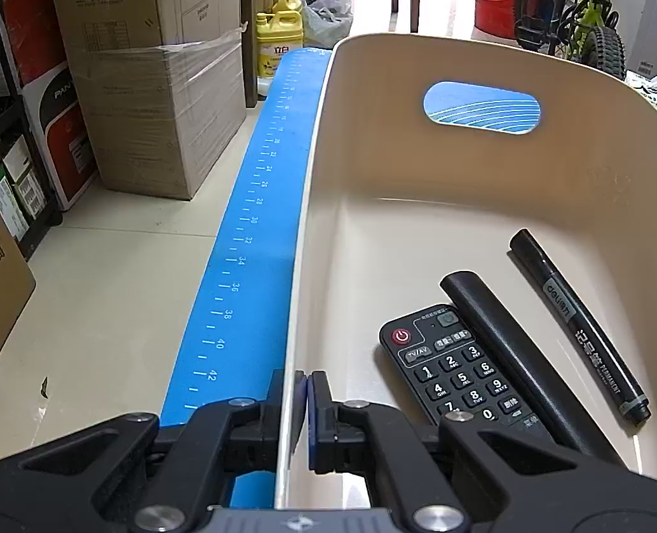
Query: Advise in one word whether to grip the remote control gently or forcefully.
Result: Gently
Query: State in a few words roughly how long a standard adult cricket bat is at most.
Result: About 96.5 centimetres
Query: How far from the camera would you say the beige bin seen at (428, 150) is, in cm? Roughly is fine. Just the number.
Result: 30
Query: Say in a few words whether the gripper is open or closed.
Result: Almost fully closed
Query: If I'm looking through this camera, how far away is point (91, 32), in cm? Roughly is fine. Just the number.
Result: 74
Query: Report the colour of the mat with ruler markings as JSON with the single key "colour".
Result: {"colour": "blue"}
